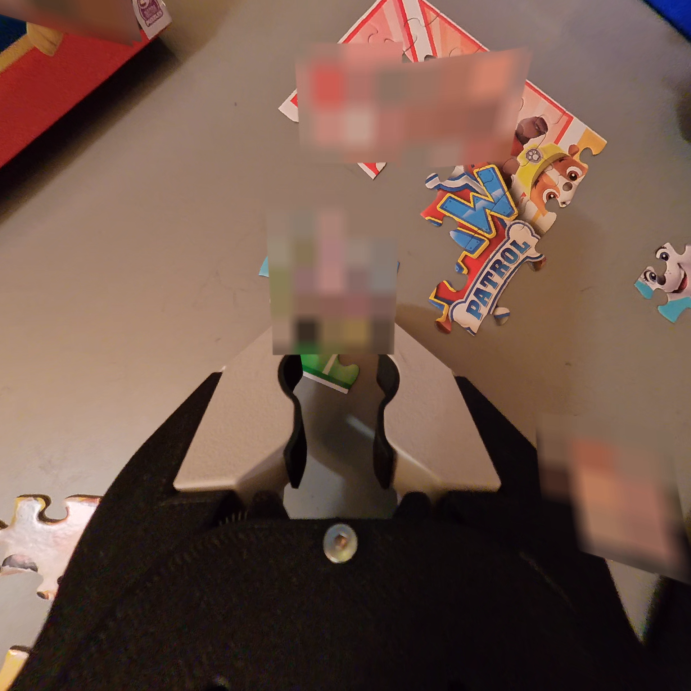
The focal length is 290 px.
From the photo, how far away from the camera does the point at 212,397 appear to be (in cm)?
8.5

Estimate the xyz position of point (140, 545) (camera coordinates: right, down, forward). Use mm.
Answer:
(-37, 37, 53)

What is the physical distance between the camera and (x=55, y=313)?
0.141 meters

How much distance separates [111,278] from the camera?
14.6 centimetres

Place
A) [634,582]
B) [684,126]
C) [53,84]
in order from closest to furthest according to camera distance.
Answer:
[53,84] < [634,582] < [684,126]

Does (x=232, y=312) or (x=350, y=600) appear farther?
(x=232, y=312)

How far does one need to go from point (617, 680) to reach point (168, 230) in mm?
200

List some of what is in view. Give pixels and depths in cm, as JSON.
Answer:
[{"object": "grey table", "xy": [131, 299], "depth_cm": 14.6}]

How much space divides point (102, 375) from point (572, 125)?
0.998 ft

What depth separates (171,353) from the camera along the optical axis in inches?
5.70

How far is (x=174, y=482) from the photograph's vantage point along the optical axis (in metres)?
0.063

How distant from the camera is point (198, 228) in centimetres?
15.3

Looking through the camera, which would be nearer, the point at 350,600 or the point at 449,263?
the point at 350,600

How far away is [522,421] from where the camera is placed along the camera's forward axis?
15.9 centimetres

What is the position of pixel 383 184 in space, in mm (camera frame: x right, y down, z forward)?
(21, -92, 166)

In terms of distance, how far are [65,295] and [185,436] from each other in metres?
0.129

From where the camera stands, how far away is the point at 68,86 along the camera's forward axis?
0.436 feet

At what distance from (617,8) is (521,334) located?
235 millimetres
